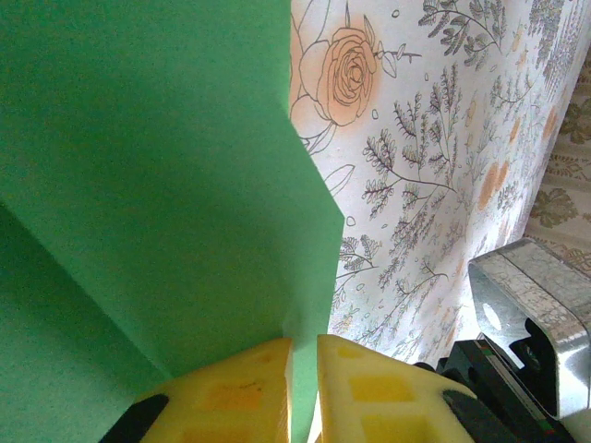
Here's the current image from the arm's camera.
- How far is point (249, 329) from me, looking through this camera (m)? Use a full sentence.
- Measured from the camera, point (249, 329) is 0.088 m away.
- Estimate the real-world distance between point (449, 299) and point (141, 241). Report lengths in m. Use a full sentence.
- The distance of point (449, 299) from point (141, 241) is about 0.287 m.
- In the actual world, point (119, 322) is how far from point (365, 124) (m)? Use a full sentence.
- The distance separating point (119, 322) and point (365, 124) is roughly 0.089 m.
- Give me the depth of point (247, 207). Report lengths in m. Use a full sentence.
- The range from the camera to point (247, 207) is 0.079 m.
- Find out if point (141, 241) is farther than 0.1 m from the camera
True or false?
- false
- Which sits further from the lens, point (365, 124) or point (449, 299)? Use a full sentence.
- Of point (449, 299) and point (365, 124), the one with the larger depth is point (449, 299).
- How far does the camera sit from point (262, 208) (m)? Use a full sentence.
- The camera is separated from point (262, 208) by 0.083 m.
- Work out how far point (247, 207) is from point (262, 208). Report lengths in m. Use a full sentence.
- The 3D distance between point (247, 207) and point (262, 208) comes to 0.005 m.
